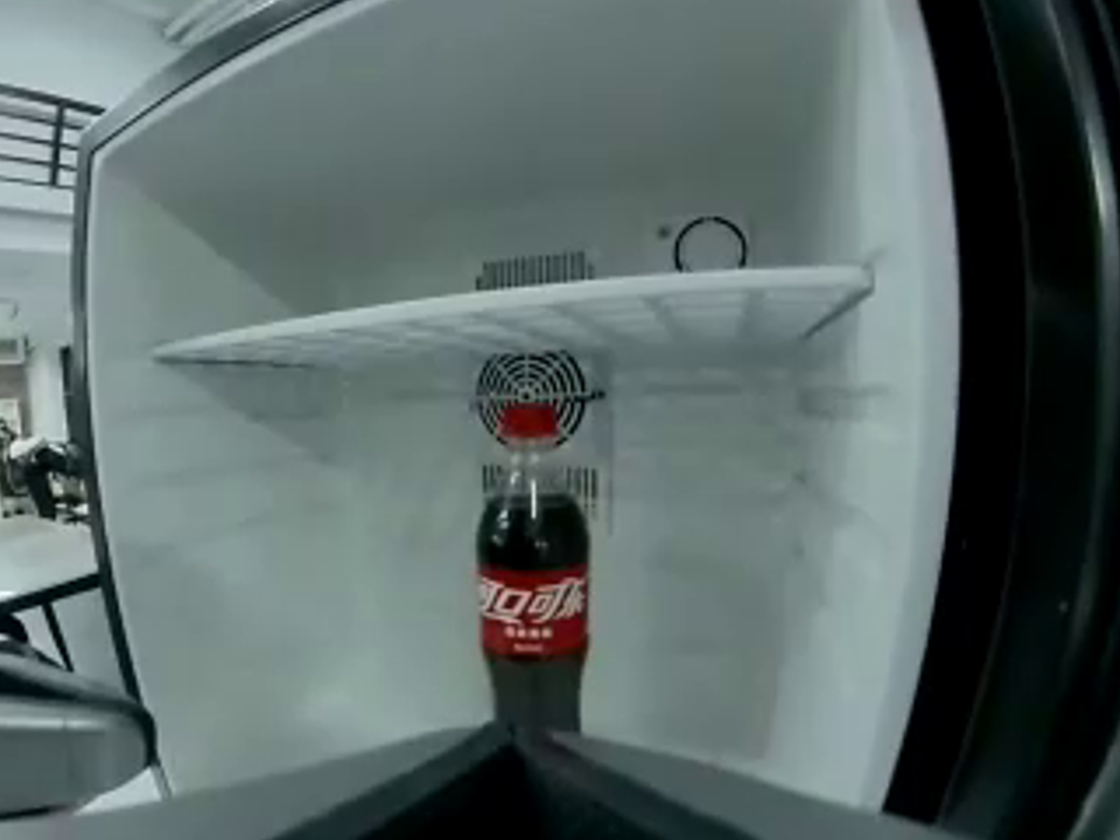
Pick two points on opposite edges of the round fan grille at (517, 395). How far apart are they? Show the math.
Actual size ≈ 8.1 cm
Edges: (477, 395), (589, 395)
Size in pixels = 589 - 477 = 112 px
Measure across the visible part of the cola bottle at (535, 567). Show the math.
Actual size ≈ 5.4 cm
Edges: (481, 567), (586, 567)
Size in pixels = 586 - 481 = 105 px
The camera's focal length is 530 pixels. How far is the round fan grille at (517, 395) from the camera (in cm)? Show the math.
Distance from the camera = focal length × actual size / size in pixels = 530 × 8.1 / 112 = 38.3 cm
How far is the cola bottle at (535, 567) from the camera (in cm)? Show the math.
Distance from the camera = focal length × actual size / size in pixels = 530 × 5.4 / 105 = 27.3 cm
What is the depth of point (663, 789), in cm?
7.9
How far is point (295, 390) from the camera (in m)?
0.384
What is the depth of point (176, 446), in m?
0.294
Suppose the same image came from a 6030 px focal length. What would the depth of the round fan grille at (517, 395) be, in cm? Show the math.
Distance from the camera = focal length × actual size / size in pixels = 6030 × 8.1 / 112 = 436.1 cm
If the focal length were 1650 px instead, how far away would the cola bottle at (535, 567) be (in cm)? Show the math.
Distance from the camera = focal length × actual size / size in pixels = 1650 × 5.4 / 105 = 84.9 cm
